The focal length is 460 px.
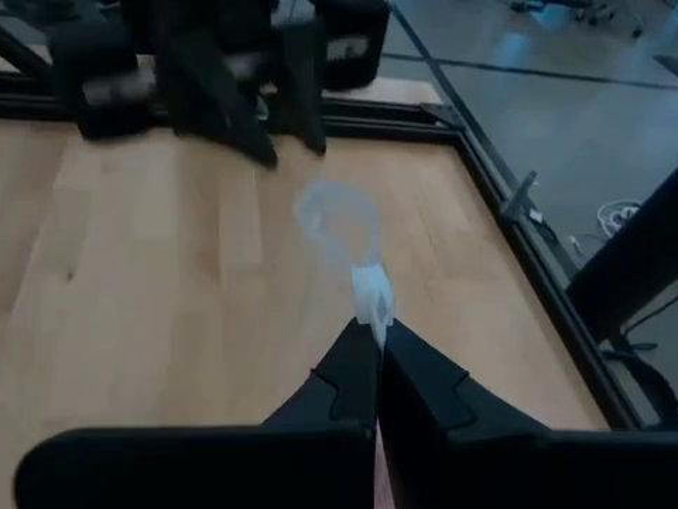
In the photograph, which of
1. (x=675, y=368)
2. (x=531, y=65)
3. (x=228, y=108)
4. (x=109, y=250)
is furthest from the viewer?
(x=531, y=65)

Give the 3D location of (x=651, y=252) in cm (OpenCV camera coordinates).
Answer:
(60.7, -0.4, 89.6)

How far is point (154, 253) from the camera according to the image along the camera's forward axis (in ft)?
1.47

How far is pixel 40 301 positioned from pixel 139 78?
0.25m

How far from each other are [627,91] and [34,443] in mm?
3833

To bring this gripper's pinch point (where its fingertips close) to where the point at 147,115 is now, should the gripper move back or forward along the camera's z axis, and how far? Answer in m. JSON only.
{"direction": "forward", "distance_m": 0.146}

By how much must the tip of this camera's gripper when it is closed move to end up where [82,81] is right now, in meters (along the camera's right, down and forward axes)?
(-0.134, -0.104, 0.111)

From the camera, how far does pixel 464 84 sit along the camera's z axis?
275.3 centimetres

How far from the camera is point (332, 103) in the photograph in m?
0.67

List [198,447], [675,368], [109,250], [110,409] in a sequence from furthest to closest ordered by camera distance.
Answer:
[675,368] > [109,250] > [110,409] > [198,447]

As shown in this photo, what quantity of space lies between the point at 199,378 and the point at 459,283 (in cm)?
29.0

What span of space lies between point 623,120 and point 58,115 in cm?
317.0

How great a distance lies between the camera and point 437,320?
46.8 centimetres

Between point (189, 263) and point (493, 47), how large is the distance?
3388 millimetres

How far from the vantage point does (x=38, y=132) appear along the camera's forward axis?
1.745ft

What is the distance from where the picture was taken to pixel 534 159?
2.33 metres

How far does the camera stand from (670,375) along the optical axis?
154.0cm

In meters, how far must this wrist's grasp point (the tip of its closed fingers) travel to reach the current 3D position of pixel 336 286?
0.36

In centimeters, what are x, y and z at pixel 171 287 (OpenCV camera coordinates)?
(-15.8, 3.1, 42.7)

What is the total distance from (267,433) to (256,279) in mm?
426

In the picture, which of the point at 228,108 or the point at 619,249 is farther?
the point at 619,249

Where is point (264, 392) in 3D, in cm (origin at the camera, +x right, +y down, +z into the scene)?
(-6.2, 11.4, 37.7)

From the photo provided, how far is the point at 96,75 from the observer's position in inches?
8.81

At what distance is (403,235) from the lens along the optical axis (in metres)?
0.54

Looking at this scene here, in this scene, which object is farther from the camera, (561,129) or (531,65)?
(531,65)

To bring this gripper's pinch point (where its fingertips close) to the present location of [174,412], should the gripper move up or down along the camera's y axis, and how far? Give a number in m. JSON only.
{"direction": "down", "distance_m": 0.103}

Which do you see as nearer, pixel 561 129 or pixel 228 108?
pixel 228 108
